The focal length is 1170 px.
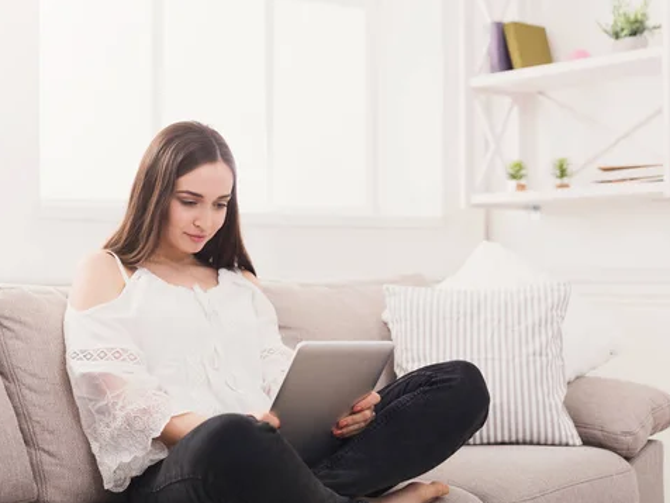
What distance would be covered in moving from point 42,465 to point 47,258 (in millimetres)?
951

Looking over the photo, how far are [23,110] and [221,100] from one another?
2.96 feet

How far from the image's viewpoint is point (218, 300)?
2.48 metres

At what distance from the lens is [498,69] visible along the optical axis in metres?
3.86

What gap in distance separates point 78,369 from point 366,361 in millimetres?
531

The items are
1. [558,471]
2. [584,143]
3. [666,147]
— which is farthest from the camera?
[584,143]

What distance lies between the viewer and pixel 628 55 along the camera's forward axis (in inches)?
136

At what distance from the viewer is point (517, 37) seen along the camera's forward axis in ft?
12.6

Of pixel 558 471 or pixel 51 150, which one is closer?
pixel 558 471

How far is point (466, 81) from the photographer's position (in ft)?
12.7

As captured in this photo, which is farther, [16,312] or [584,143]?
[584,143]

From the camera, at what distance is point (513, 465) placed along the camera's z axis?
2.53 m

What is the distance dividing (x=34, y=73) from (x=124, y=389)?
1.18 metres

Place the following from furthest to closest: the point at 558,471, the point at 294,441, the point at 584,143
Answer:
1. the point at 584,143
2. the point at 558,471
3. the point at 294,441

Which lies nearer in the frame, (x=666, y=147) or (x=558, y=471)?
(x=558, y=471)

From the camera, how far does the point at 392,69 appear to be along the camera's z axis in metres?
4.16

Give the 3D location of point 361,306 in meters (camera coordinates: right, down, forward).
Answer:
(0.07, 0.14, 2.97)

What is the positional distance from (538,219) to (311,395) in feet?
6.99

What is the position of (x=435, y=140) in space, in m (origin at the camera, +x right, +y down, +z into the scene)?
(0.35, -0.39, 4.10)

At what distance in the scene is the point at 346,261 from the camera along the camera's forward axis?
378 cm

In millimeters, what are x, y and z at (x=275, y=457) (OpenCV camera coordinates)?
(-94, 324, 1848)

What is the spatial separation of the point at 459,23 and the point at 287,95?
0.65 m

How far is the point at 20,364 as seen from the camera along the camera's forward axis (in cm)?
221
